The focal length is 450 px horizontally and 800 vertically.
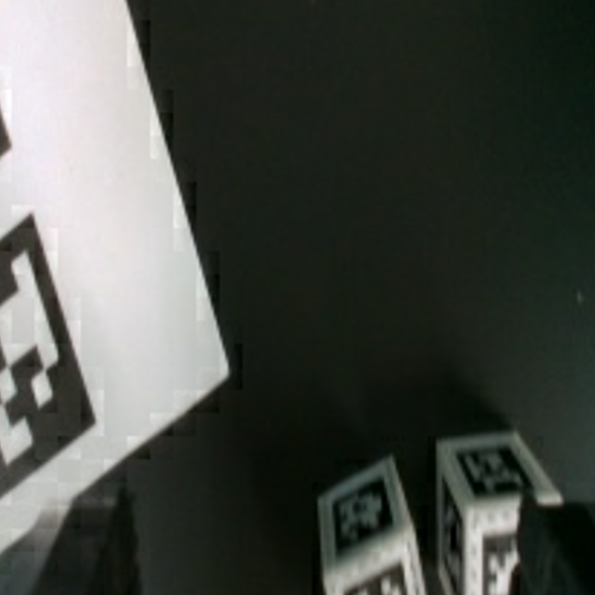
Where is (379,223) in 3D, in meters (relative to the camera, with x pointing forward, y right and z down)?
(0.165, 0.030, -0.015)

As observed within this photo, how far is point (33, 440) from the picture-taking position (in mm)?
174

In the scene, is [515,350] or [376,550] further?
[515,350]

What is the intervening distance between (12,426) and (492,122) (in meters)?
0.187

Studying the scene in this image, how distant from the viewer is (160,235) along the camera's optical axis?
165mm

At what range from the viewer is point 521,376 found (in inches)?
6.81

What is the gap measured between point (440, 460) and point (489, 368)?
0.027m

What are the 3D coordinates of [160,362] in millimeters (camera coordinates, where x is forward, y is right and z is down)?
(171, -51, 14)

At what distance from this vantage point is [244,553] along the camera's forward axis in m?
0.181

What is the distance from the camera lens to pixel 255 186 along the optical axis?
16.3 centimetres

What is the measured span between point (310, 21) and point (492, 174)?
0.234 ft

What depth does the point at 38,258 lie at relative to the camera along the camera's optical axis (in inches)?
6.50

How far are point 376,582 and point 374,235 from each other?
67 millimetres

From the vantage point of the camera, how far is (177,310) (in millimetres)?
168

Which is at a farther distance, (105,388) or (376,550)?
(105,388)

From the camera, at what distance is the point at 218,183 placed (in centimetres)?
16.3

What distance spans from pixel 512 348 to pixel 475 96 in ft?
0.179

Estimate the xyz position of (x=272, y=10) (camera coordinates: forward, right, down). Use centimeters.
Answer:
(15.6, -0.8, -5.5)

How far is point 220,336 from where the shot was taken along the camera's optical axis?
0.557 feet

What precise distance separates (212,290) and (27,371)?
0.071 meters
